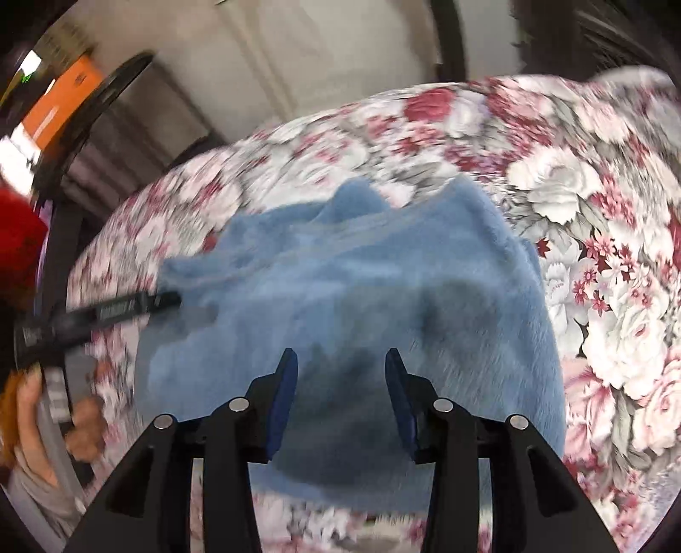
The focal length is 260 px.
Would you say the spot at 304,163 or the spot at 558,323 is farther from the camera? The spot at 304,163
Does the camera see the spot at 244,85 at a greater distance than the spot at 336,394? Answer yes or no. Yes
What's the z-distance of the spot at 200,272 from the camera? About 20.8 cm
What's the distance to the spot at 401,403 from the camera position? About 8.7 cm
